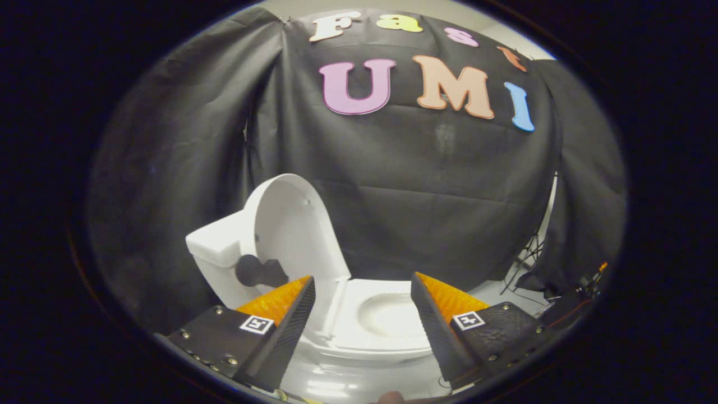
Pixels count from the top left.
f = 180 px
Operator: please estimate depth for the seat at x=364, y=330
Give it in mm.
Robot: That's 387 millimeters.
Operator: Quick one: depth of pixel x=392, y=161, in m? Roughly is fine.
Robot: It's about 0.69 meters away.
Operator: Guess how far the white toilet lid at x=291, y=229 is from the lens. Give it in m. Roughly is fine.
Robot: Approximately 0.41 meters.
